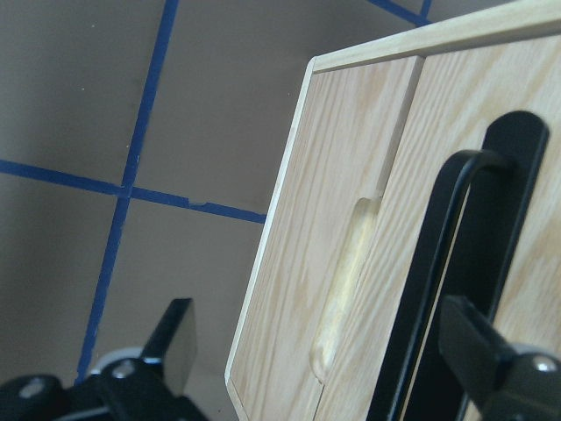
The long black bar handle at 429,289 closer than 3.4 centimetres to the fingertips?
no
